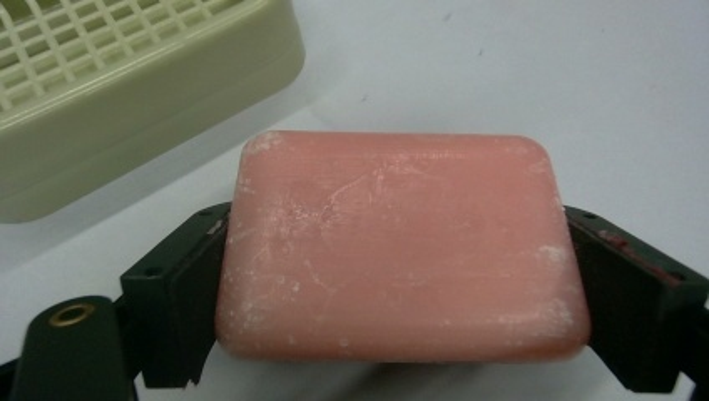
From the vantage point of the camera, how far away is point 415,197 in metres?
0.077

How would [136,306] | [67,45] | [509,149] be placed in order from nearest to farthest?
[136,306] < [509,149] < [67,45]

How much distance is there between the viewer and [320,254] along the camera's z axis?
0.072 meters

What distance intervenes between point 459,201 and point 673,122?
11.0 centimetres

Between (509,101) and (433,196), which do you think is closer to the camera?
(433,196)

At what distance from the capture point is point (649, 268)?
62 mm

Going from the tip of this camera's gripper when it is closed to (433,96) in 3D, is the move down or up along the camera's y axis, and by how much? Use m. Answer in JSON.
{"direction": "up", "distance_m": 0.046}

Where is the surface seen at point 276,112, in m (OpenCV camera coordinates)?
(-0.028, -0.032, 0.131)

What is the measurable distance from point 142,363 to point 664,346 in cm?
9.0

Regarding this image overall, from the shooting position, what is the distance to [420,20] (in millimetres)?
149

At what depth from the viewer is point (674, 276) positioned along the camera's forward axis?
0.060 meters

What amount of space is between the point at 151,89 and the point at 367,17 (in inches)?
3.52

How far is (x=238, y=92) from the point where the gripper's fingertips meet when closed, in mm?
67

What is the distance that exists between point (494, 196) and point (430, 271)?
0.073ft

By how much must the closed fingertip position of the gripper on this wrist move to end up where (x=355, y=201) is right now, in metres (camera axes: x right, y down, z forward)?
(-0.009, -0.007, -0.037)

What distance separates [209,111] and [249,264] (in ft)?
0.236

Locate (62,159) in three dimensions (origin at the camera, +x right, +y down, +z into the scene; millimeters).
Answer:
(-85, -12, 105)

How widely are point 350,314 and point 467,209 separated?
0.107 ft

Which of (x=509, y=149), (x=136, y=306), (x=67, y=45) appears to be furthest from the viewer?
(x=67, y=45)

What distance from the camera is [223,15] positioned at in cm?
10.5

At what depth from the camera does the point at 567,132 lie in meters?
0.128

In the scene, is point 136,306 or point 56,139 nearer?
point 136,306

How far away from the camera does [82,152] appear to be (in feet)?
0.349

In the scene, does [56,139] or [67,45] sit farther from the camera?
[67,45]

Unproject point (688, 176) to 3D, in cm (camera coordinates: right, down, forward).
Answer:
(11.3, -0.8, 12.2)

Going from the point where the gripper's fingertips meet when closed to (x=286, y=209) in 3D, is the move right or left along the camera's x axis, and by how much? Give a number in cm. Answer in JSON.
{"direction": "left", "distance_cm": 2.4}

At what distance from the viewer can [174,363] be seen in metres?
0.064
